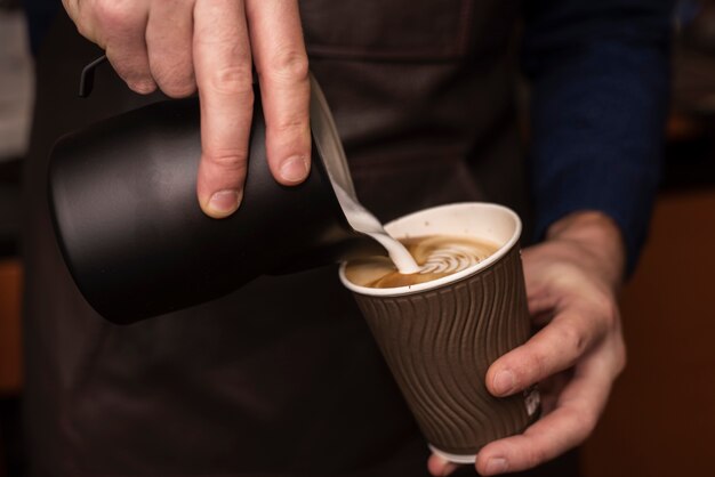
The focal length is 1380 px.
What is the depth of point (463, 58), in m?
0.73
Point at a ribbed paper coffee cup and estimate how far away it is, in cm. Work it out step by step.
Pixel: (457, 331)
Edge pixels: (455, 205), (457, 461)
Size in pixels = √((457 − 455)² + (461 − 205)²) = 256 px
Actual size ≈ 11.2 cm
Distance = focal length × actual size / size in pixels = 1380 × 11.2 / 256 = 60.4 cm
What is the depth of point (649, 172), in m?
0.78
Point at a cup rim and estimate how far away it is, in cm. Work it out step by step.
Pixel: (450, 277)
Edge pixels: (352, 291), (519, 220)
Size in pixels = √((519 − 352)² + (291 − 220)²) = 181 px
Actual size ≈ 7.6 cm
Distance = focal length × actual size / size in pixels = 1380 × 7.6 / 181 = 57.9 cm
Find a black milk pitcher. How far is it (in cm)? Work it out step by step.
Pixel: (167, 223)
Edge pixels: (53, 216), (354, 195)
Size in pixels = √((354 − 53)² + (216 − 195)²) = 302 px
Actual size ≈ 12.3 cm
Distance = focal length × actual size / size in pixels = 1380 × 12.3 / 302 = 56.2 cm
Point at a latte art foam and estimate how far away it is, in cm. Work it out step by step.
Pixel: (425, 257)
Edge pixels: (346, 277), (496, 245)
Size in pixels = √((496 − 346)² + (277 − 245)²) = 153 px
Actual size ≈ 7.0 cm
Distance = focal length × actual size / size in pixels = 1380 × 7.0 / 153 = 63.1 cm
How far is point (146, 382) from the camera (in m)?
0.73
